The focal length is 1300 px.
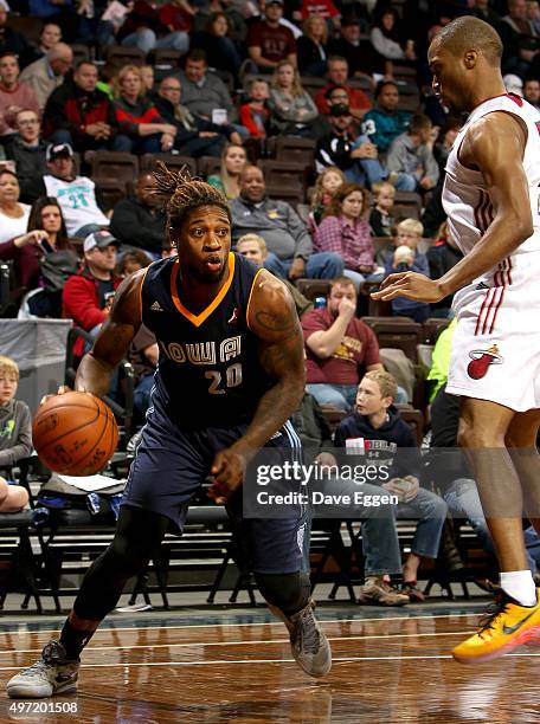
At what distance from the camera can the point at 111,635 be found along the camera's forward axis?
20.2 feet

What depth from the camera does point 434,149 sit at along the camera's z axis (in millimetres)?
13992

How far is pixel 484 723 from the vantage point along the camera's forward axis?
3898 mm

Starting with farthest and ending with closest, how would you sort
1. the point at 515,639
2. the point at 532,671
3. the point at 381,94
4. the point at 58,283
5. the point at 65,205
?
1. the point at 381,94
2. the point at 65,205
3. the point at 58,283
4. the point at 532,671
5. the point at 515,639

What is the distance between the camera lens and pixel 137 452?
4617 mm

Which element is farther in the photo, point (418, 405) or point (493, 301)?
point (418, 405)

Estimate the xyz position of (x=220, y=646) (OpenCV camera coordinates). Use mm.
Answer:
(-220, 1277, 5809)

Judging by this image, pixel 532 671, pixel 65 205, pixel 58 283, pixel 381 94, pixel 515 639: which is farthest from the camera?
pixel 381 94

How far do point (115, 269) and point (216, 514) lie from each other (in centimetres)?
258

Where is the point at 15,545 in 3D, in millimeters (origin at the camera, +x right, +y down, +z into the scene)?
(-1448, 1050, 7387)

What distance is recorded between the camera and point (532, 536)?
25.1 feet

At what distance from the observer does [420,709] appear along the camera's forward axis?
4.22m

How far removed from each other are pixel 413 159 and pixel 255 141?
74.1 inches

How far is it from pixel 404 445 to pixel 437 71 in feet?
12.6

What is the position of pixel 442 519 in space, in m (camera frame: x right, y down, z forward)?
(1.03, 0.94, 7.74)

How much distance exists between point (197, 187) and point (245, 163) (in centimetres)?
688

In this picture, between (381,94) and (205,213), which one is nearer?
(205,213)

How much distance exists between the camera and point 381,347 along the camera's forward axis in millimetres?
9773

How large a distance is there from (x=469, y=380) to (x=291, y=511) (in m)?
0.82

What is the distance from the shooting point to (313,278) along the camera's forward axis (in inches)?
400

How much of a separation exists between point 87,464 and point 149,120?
8592 millimetres

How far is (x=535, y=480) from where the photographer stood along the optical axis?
4.45m

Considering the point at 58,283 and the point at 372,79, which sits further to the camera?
the point at 372,79
